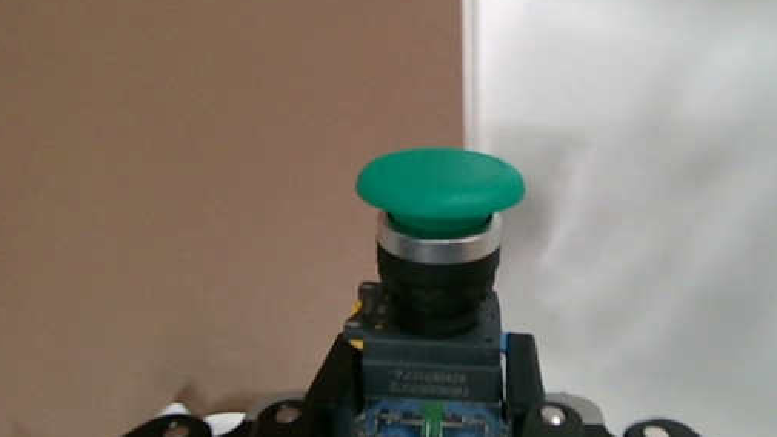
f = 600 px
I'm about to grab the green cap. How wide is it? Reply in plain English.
For the green cap, the width is 1.5 inches.

